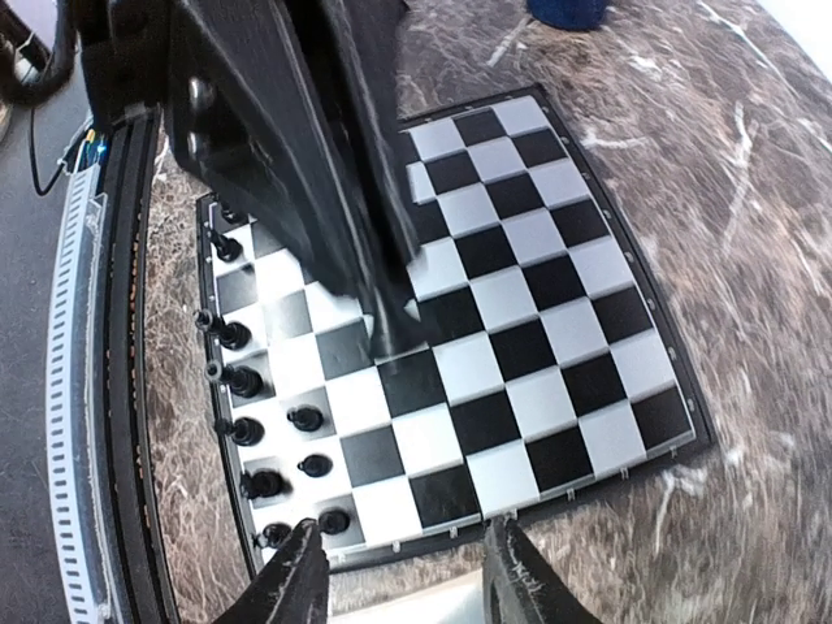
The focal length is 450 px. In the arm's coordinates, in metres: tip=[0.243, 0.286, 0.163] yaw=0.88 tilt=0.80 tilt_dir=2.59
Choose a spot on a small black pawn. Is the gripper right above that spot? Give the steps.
Small black pawn: at (243, 380)
Going straight down, the gripper lands at: (444, 498)
Error right in the image: about -0.116 m
Error up in the image: about 0.065 m
Image right, in the arm's axes = (cos(yaw), sin(yaw)) = (cos(0.88), sin(0.88)) = (0.637, 0.771)
Image up, in the arm's axes = (-sin(yaw), cos(yaw)) = (-0.771, 0.637)
Move = error right * image right + error up * image up = -0.116 * (0.637, 0.771) + 0.065 * (-0.771, 0.637) = (-0.124, -0.048) m
Goal = tip + move = (0.243, 0.286) + (-0.124, -0.048) = (0.119, 0.238) m
Distance to move = sqrt((-0.124)^2 + (-0.048)^2) = 0.133 m
Lined up (within 0.02 m)? 0.133 >= 0.02, so no
